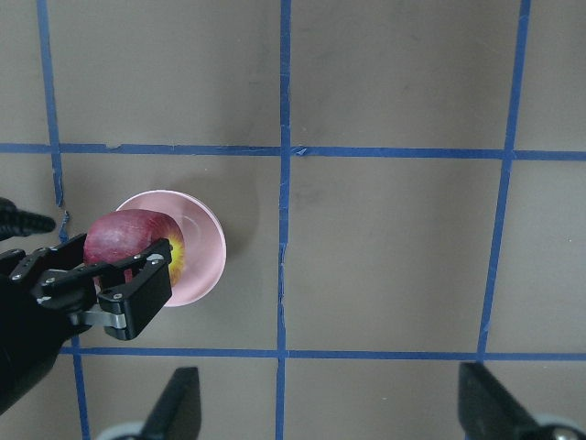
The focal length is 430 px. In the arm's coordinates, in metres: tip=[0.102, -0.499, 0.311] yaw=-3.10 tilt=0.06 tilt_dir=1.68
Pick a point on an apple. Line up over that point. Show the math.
Apple: at (124, 247)
Where the gripper would land: (306, 227)
Gap right in the picture: about -0.141 m
Gap up in the picture: about 0.014 m (measured parallel to the ground, though from here the point appears below the landing spot)
Picture right, in the arm's axes = (cos(yaw), sin(yaw)) = (cos(-3.10), sin(-3.10)) = (-0.999, -0.042)
Picture up, in the arm's axes = (-sin(yaw), cos(yaw)) = (0.042, -0.999)
Move = gap right * picture right + gap up * picture up = -0.141 * (-0.999, -0.042) + 0.014 * (0.042, -0.999) = (0.141, -0.008) m
New position = tip + move = (0.102, -0.499) + (0.141, -0.008) = (0.243, -0.507) m
Distance to move = sqrt(0.141^2 + (-0.008)^2) = 0.141 m
Lined up to begin with (within 0.02 m)? 0.141 >= 0.02, so no
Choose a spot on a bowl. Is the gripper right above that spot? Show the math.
Bowl: at (207, 258)
Where the gripper would land: (306, 227)
Gap right in the picture: about -0.106 m
Gap up in the picture: about -0.027 m
Picture right, in the arm's axes = (cos(yaw), sin(yaw)) = (cos(-3.10), sin(-3.10)) = (-0.999, -0.042)
Picture up, in the arm's axes = (-sin(yaw), cos(yaw)) = (0.042, -0.999)
Move = gap right * picture right + gap up * picture up = -0.106 * (-0.999, -0.042) + (-0.027) * (0.042, -0.999) = (0.105, 0.031) m
New position = tip + move = (0.102, -0.499) + (0.105, 0.031) = (0.207, -0.468) m
Distance to move = sqrt(0.105^2 + 0.031^2) = 0.109 m
Lined up (within 0.02 m)? 0.109 >= 0.02, so no
